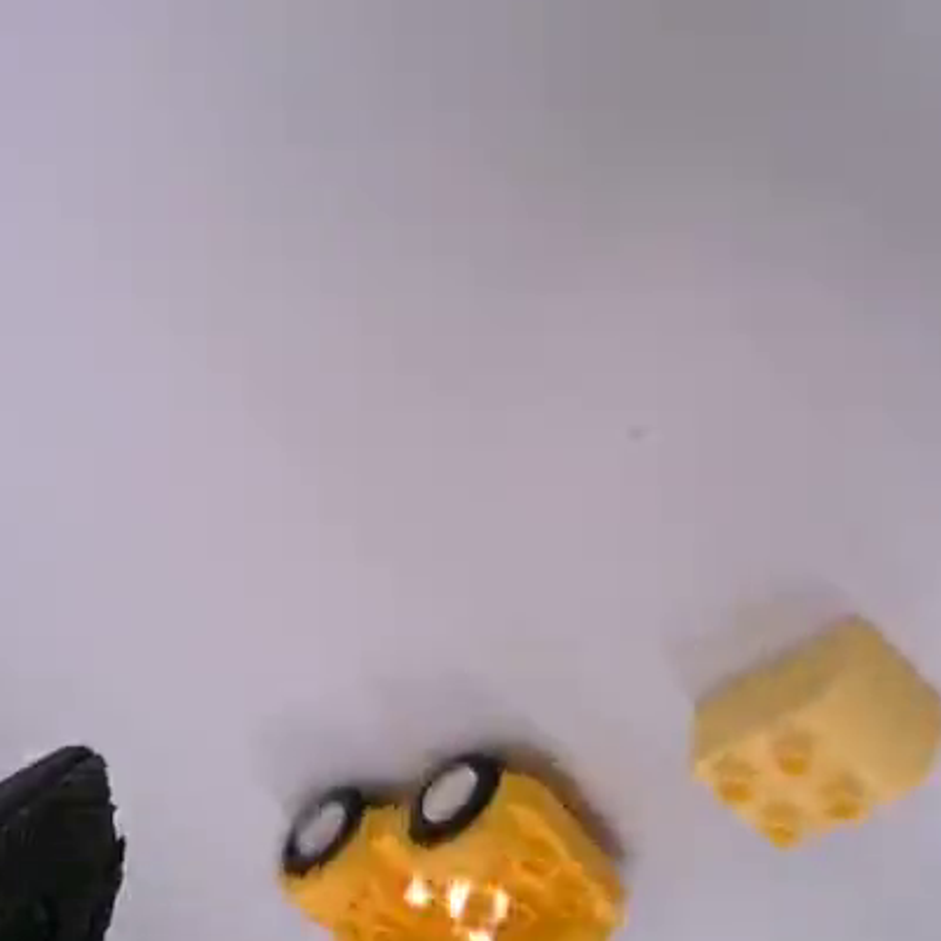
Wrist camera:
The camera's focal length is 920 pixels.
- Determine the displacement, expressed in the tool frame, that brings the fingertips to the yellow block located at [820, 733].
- right by 56 mm, down by 63 mm, forward by 79 mm
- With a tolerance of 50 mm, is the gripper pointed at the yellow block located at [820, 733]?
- no
